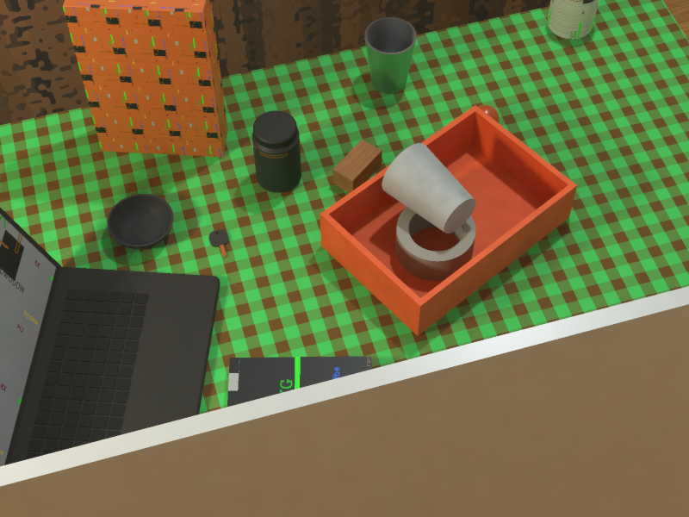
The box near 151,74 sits 5.4 ft from the camera.
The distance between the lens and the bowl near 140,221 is 5.6 ft.
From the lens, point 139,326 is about 5.2 ft away.
